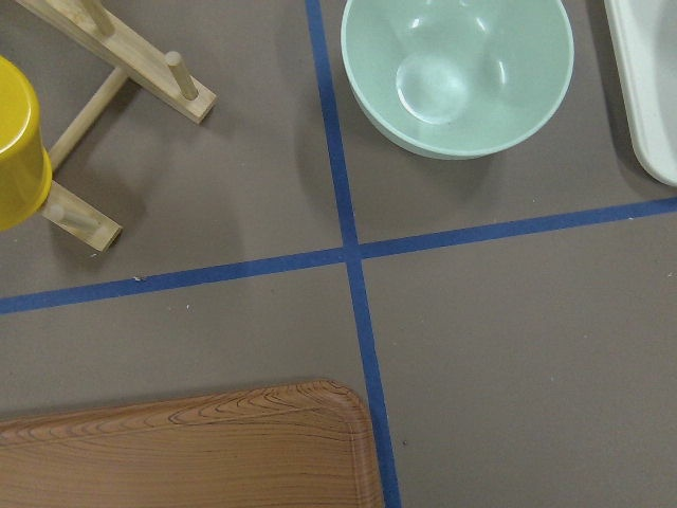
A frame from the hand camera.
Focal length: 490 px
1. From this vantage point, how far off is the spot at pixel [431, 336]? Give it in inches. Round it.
12 in
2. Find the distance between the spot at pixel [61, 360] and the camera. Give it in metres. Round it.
0.30 m
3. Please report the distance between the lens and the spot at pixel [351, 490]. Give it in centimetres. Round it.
29 cm
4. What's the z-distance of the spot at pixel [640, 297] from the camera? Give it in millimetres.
326 mm
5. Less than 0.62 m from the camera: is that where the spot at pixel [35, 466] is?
Yes
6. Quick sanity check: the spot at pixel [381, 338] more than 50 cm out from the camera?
No
